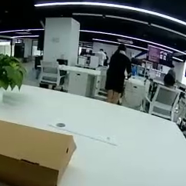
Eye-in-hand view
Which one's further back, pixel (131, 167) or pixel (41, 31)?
pixel (41, 31)
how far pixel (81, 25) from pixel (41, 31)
1.69 metres
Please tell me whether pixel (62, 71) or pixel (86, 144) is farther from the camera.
pixel (62, 71)
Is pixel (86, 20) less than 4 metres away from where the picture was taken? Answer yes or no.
no
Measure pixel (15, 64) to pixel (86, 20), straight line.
5.89 metres
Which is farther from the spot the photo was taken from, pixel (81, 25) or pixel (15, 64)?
pixel (81, 25)
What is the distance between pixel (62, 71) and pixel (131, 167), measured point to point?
3.33 metres
